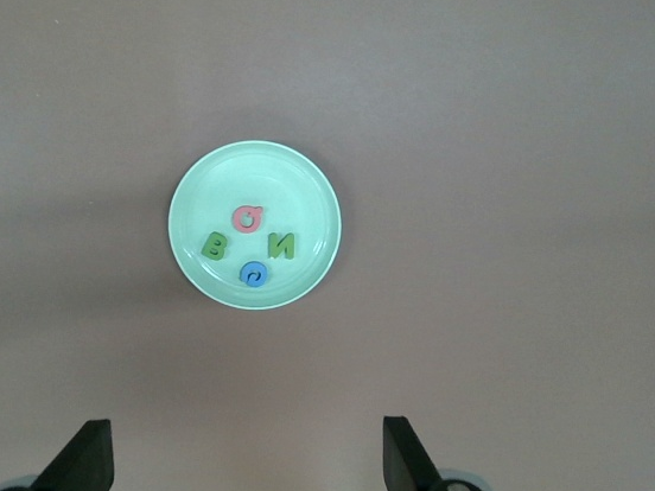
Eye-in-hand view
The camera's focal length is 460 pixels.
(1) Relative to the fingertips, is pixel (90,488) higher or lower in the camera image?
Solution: lower
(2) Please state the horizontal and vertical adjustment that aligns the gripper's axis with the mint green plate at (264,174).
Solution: left: 2 mm and up: 114 mm
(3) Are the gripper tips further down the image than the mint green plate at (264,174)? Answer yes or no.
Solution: yes
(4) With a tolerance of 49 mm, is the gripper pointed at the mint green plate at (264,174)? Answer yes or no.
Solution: no
